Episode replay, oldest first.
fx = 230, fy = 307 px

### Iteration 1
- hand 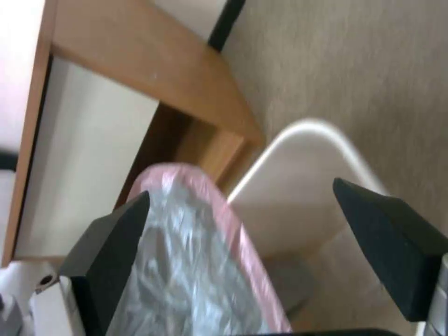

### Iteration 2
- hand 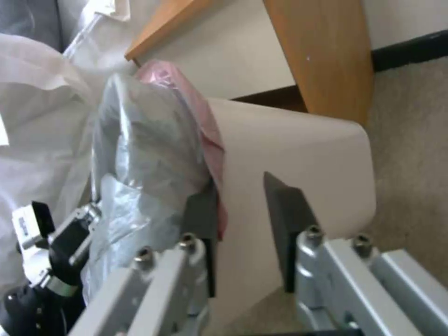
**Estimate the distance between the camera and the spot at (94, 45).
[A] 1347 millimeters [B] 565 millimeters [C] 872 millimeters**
[B]

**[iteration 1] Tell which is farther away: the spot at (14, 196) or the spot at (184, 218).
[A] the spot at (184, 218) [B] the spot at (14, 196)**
[B]

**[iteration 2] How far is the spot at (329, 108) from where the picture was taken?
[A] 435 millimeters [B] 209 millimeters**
[A]

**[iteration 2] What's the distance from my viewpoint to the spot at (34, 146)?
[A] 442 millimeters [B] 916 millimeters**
[A]

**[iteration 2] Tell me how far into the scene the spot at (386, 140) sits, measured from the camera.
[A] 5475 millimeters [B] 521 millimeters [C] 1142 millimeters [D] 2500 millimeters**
[B]

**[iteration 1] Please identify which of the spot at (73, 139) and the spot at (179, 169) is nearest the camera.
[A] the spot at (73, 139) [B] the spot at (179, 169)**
[B]

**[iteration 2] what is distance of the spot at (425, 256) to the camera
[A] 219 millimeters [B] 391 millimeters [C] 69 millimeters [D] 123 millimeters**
[B]

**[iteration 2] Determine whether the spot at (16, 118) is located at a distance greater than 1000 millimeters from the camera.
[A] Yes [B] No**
[B]

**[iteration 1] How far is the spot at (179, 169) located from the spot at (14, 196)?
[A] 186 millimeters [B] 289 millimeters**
[B]

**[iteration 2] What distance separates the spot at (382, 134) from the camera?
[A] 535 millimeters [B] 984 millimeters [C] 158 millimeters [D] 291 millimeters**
[A]

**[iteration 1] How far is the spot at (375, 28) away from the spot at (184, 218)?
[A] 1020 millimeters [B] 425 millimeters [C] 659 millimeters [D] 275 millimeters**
[B]

